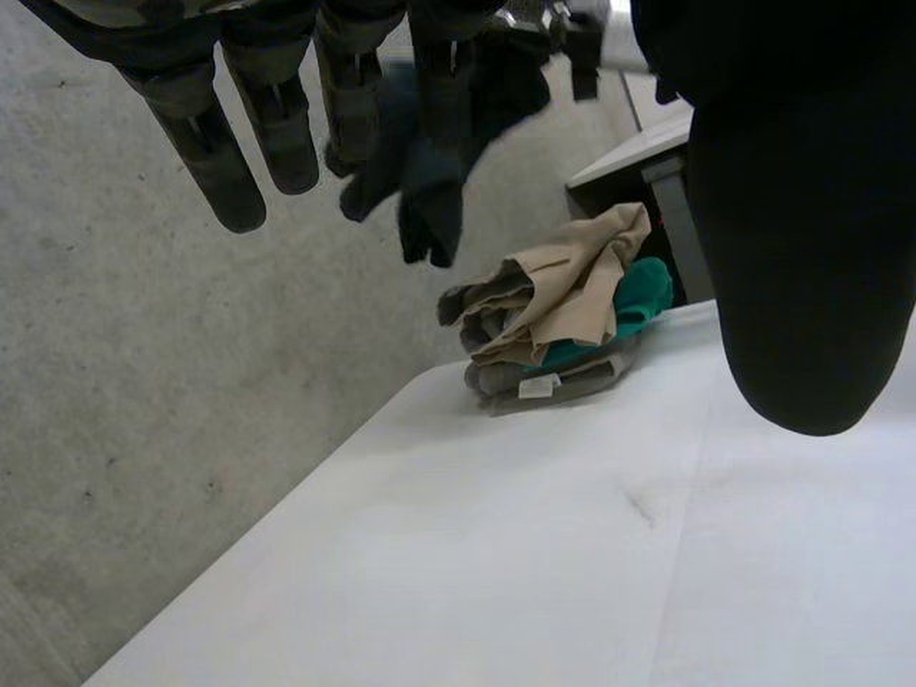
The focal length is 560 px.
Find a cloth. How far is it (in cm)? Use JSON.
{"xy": [564, 279], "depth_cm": 58.2}
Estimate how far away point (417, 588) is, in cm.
44.7
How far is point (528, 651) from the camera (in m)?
0.34
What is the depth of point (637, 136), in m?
2.23
